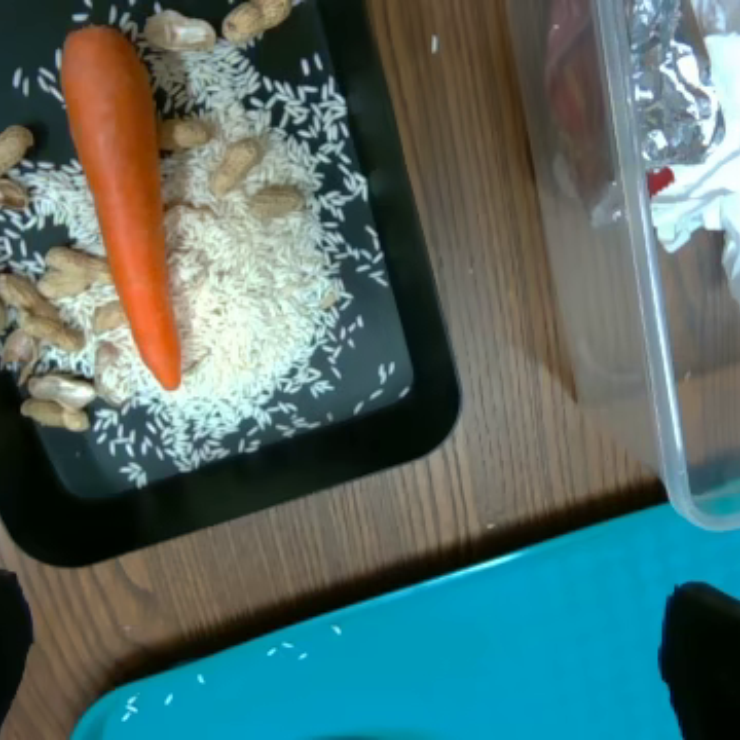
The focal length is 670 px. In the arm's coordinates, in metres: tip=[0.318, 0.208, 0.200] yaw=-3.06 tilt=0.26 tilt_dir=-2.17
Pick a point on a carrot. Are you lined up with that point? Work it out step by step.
Carrot: pixel (105, 75)
Where the gripper would land: (268, 333)
Error right in the picture ≈ -0.055 m
Error up in the picture ≈ 0.097 m
Picture right, in the arm's axes = (cos(yaw), sin(yaw)) = (cos(-3.06), sin(-3.06)) = (-0.997, -0.082)
Picture up, in the arm's axes = (-sin(yaw), cos(yaw)) = (0.082, -0.997)
Move = error right × picture right + error up × picture up = -0.055 × (-0.997, -0.082) + 0.097 × (0.082, -0.997) = (0.063, -0.092) m
Target = tip + move = (0.318, 0.208) + (0.063, -0.092) = (0.381, 0.116) m
Distance to move = √(0.063² + (-0.092)²) = 0.112 m
Lined up (within 0.02 m)? 0.112 ≥ 0.02, so no
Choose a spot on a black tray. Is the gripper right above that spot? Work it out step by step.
Black tray: pixel (79, 521)
Where the gripper would land: (268, 333)
Error right in the picture ≈ -0.084 m
Error up in the picture ≈ -0.081 m
Picture right, in the arm's axes = (cos(yaw), sin(yaw)) = (cos(-3.06), sin(-3.06)) = (-0.997, -0.082)
Picture up, in the arm's axes = (-sin(yaw), cos(yaw)) = (0.082, -0.997)
Move = error right × picture right + error up × picture up = -0.084 × (-0.997, -0.082) + (-0.081) × (0.082, -0.997) = (0.077, 0.088) m
Target = tip + move = (0.318, 0.208) + (0.077, 0.088) = (0.395, 0.296) m
Distance to move = √(0.077² + 0.088²) = 0.117 m
Lined up (within 0.02 m)? 0.117 ≥ 0.02, so no
